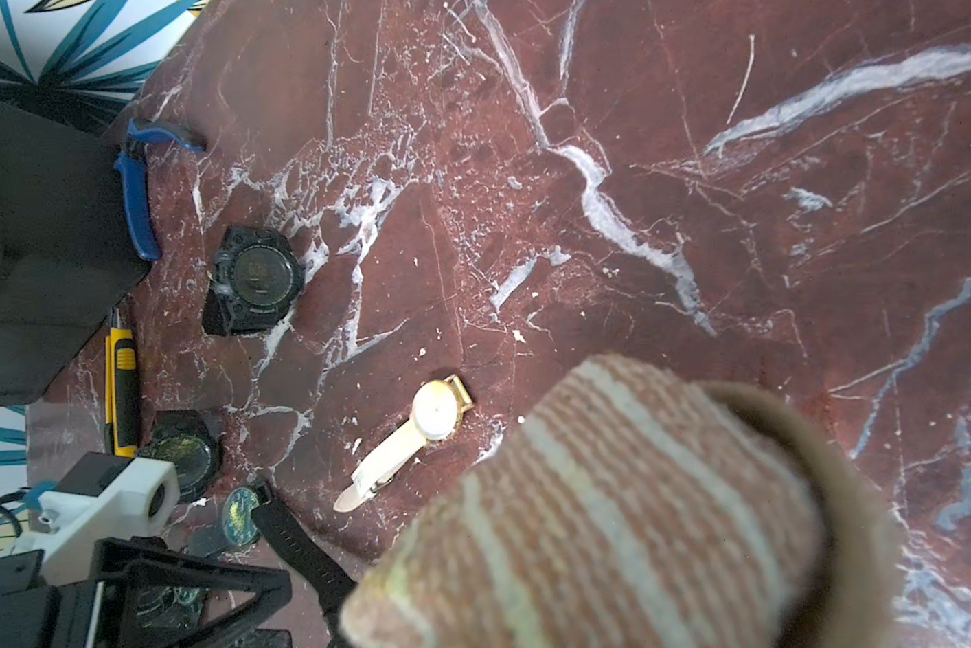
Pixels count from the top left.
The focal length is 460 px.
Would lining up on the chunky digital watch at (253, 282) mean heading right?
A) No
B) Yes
A
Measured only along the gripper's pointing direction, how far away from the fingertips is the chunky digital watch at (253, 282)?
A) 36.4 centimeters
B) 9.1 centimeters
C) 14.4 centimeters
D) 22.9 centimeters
D
